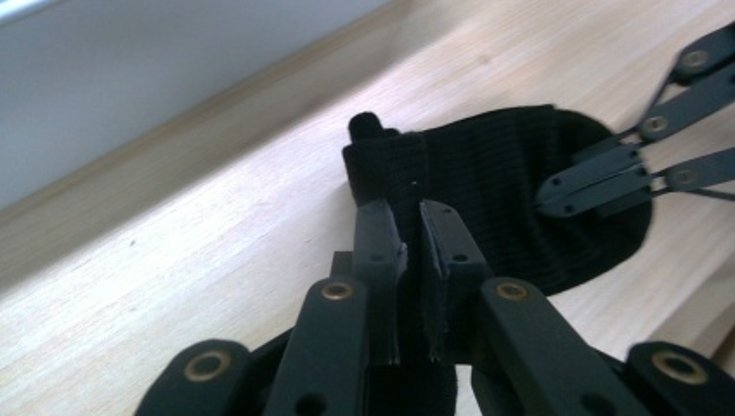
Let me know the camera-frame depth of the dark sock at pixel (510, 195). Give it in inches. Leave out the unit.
5.2
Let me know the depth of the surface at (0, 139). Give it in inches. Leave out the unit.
4.0
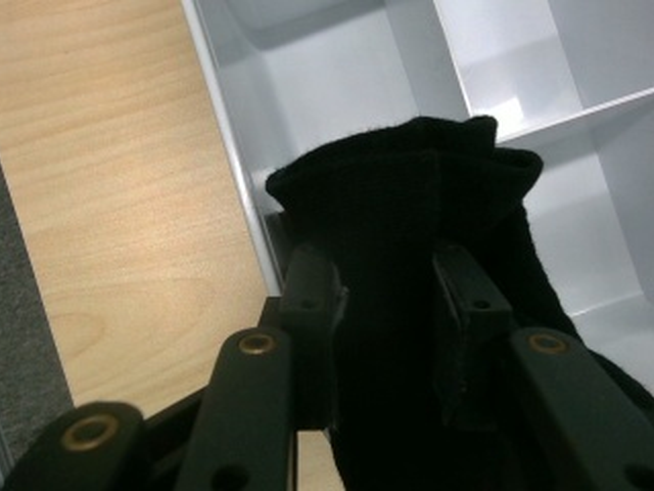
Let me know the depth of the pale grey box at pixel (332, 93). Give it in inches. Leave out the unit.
7.0
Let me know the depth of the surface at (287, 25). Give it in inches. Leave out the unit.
7.0
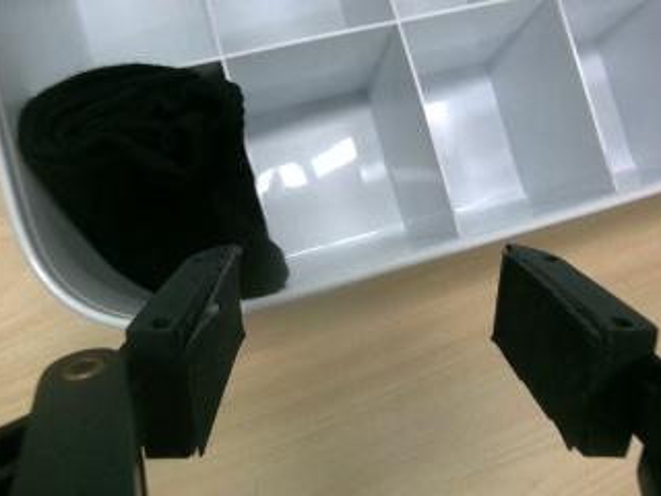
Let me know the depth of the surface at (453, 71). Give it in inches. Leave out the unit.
8.4
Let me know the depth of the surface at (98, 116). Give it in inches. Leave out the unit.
5.0
